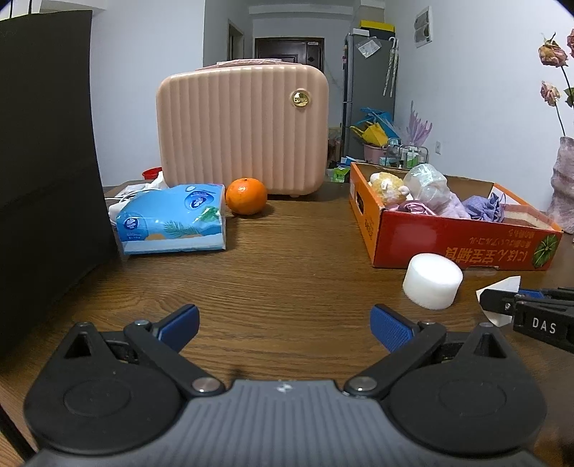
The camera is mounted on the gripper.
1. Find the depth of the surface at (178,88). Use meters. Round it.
0.37 meters.
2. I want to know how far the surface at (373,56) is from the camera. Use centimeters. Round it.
227 centimeters.
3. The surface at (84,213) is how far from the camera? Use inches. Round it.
10 inches.
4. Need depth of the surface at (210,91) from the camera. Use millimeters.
374 millimeters.
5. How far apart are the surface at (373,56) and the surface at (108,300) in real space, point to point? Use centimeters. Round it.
309 centimeters.
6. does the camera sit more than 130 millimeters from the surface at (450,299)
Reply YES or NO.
YES.
